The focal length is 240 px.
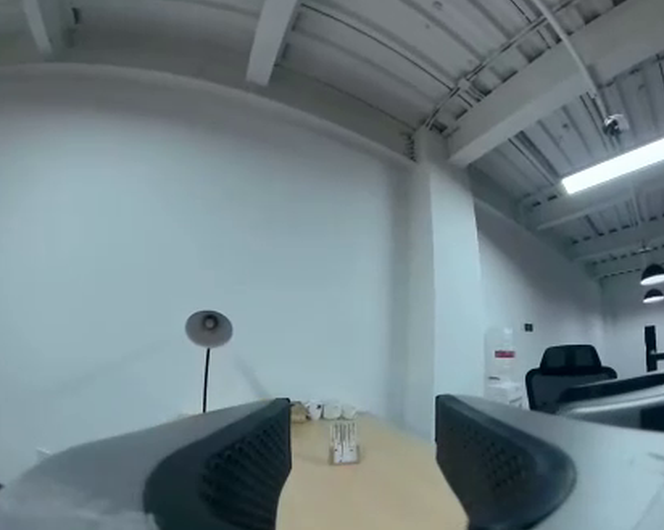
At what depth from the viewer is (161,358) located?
98.6cm

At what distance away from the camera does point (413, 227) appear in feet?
5.535

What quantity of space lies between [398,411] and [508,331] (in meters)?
1.093

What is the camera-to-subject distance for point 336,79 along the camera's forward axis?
157.9cm

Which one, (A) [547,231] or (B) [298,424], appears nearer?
(B) [298,424]

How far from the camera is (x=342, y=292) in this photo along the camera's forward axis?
1417 millimetres

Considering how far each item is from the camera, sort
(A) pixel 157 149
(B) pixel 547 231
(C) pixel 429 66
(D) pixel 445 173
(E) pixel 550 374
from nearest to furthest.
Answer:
(E) pixel 550 374
(A) pixel 157 149
(C) pixel 429 66
(D) pixel 445 173
(B) pixel 547 231

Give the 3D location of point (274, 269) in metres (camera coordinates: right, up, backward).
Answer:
(-0.306, -0.025, -1.297)

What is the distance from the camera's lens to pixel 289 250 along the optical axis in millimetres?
1354

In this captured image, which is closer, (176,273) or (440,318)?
(176,273)

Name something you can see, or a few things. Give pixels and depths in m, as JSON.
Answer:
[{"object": "card stand", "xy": [344, 442], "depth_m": 0.696}]

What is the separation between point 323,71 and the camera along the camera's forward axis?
1.525 meters

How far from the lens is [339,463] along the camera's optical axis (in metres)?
0.655

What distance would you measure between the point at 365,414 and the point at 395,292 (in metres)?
0.783

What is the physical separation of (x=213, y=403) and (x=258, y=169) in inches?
50.24

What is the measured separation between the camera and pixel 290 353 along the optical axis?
122.4 cm

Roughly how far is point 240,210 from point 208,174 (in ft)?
0.922

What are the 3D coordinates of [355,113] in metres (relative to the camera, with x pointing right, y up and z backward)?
(0.156, 1.140, -1.668)
